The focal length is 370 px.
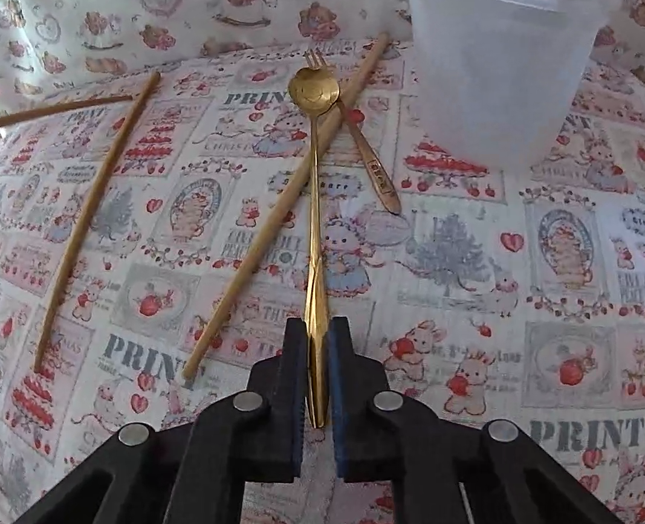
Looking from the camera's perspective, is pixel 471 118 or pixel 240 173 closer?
pixel 471 118

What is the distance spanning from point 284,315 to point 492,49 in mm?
126

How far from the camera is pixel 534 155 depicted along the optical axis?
0.15 m

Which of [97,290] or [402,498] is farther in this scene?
[97,290]

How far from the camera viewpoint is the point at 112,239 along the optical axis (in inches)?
6.99

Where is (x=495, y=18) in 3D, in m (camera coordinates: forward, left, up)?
(0.091, -0.057, 0.077)

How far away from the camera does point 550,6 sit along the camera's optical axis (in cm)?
7.7

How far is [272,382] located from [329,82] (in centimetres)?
16.6

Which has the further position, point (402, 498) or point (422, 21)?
point (422, 21)

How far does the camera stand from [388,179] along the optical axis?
0.542 feet

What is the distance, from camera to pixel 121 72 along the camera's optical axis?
0.898 ft

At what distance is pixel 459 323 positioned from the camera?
130mm

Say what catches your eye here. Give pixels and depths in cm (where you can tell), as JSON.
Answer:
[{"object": "thin raised stick", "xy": [14, 119]}, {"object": "gold spoon", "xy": [313, 213], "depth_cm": 16.2}, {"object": "clear plastic cup", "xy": [503, 49]}, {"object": "gold fork", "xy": [363, 145], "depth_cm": 17.5}]

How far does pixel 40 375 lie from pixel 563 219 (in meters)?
0.26

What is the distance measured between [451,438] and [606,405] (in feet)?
0.28

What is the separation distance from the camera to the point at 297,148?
7.30 inches

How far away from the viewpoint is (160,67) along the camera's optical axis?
0.865ft

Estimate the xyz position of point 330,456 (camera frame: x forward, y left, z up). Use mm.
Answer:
(114, -3, -66)
